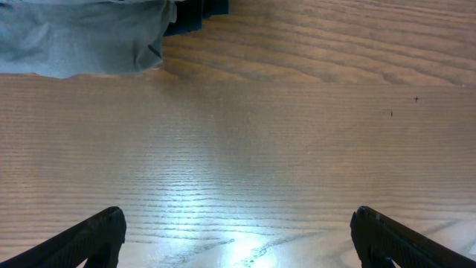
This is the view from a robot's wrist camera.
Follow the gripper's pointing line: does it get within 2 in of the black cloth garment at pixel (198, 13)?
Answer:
No
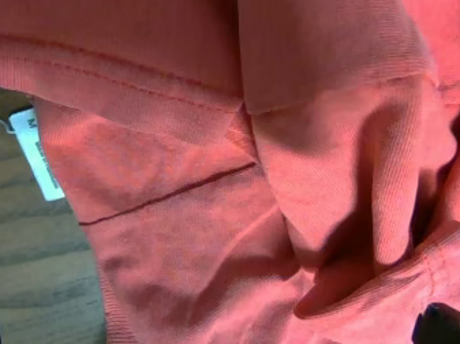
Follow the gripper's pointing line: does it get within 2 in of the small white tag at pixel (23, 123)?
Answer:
No
